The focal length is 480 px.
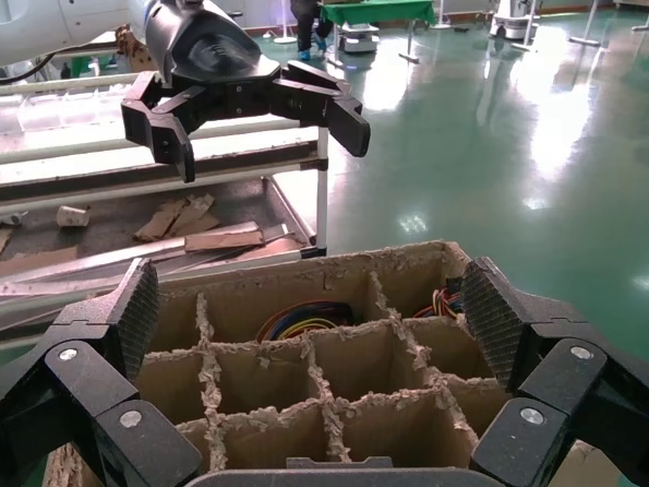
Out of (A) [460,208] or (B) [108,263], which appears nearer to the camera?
(B) [108,263]

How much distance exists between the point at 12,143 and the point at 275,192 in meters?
0.89

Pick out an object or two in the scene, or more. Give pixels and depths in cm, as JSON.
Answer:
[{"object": "metal rack", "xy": [84, 235], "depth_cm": 154.5}, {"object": "cardboard box", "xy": [336, 268], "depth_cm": 52.7}]

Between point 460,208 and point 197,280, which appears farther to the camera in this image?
point 460,208

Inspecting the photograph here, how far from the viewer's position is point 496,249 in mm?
2282

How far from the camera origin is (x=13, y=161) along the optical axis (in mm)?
968

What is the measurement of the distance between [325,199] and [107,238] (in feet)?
2.54

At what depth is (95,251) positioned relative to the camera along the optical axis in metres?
1.46

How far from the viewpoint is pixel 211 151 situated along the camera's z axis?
45.27 inches

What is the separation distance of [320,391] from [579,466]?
18.5cm

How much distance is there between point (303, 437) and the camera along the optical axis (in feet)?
1.26

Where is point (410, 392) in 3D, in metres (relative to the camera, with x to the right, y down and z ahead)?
(0.069, 0.122, 0.397)

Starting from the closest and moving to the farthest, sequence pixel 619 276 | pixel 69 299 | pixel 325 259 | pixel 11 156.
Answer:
pixel 325 259 < pixel 11 156 < pixel 69 299 < pixel 619 276

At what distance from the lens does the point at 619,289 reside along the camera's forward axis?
2052 mm

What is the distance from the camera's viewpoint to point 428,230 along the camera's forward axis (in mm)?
2404

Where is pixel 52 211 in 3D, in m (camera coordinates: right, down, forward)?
(-1.010, -0.120, 1.674)

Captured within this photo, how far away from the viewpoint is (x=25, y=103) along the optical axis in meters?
1.37

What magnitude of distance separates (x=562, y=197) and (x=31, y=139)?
2.58m
